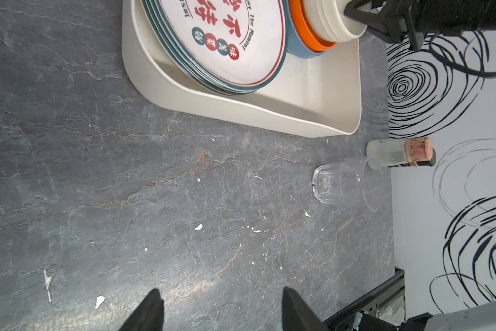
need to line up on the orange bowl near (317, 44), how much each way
Right: 14.3 centimetres and up: 9.8 centimetres.
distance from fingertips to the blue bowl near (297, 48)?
35.4 centimetres.
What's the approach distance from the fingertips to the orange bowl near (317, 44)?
30.9 centimetres.
